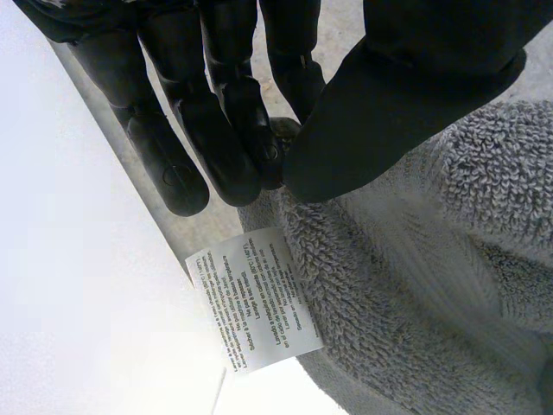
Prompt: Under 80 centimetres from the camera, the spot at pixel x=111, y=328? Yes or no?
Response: yes

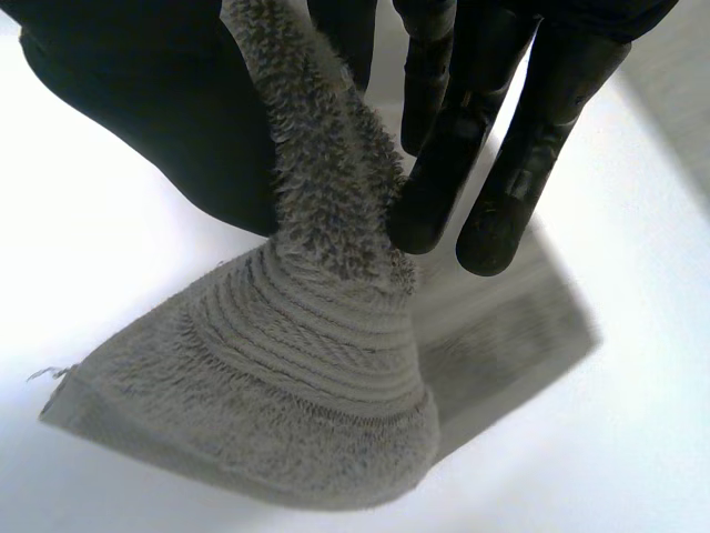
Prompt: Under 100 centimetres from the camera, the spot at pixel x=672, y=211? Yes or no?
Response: yes

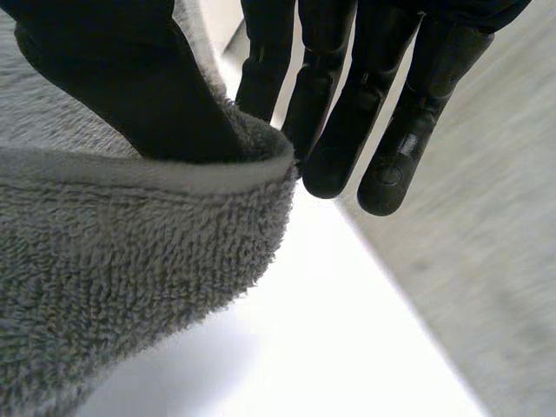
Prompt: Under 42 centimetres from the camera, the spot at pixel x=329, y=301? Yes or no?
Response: no

